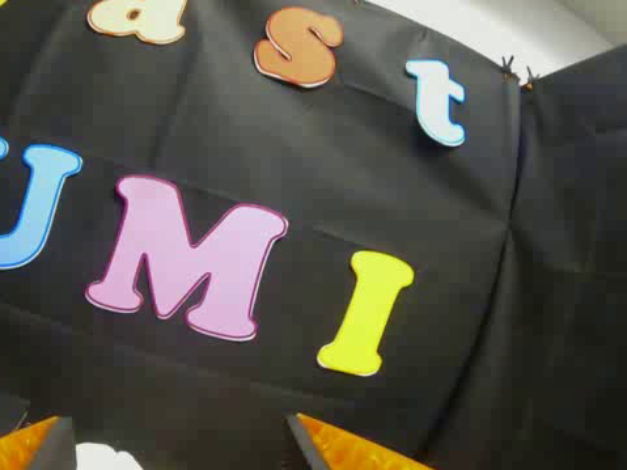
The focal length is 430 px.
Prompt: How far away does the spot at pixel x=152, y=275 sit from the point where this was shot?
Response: 80.4 centimeters or so.

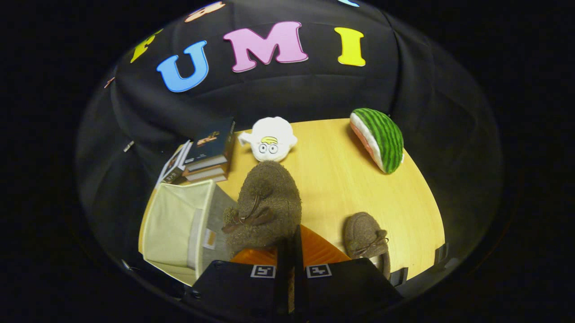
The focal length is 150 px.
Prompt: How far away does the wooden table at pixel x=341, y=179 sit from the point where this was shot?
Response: 42.2 centimeters or so.

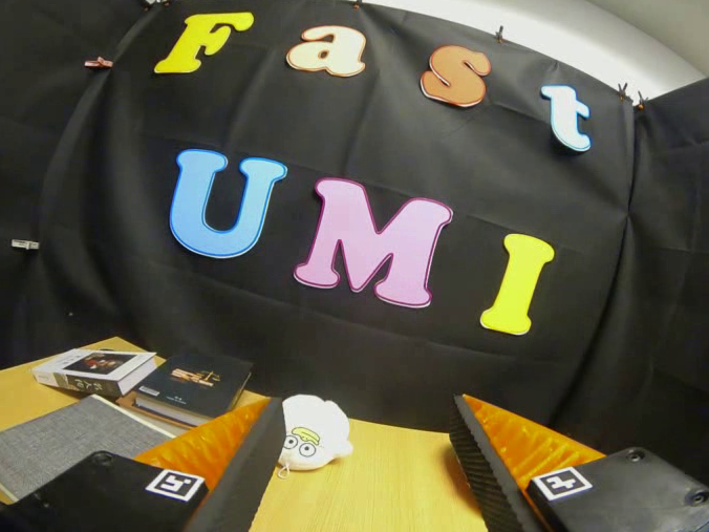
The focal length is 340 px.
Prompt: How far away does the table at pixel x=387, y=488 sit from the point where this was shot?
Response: 49.0 centimeters or so.

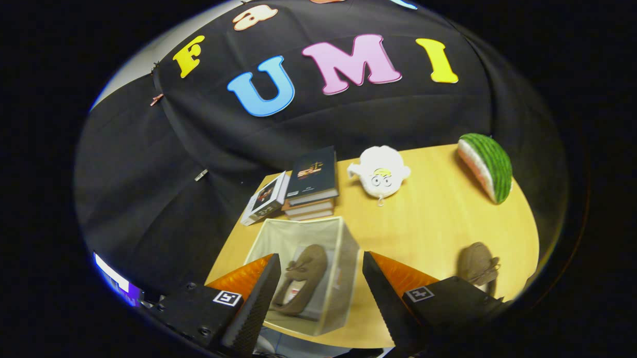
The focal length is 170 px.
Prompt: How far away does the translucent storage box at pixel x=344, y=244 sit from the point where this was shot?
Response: 27.1 centimeters or so.

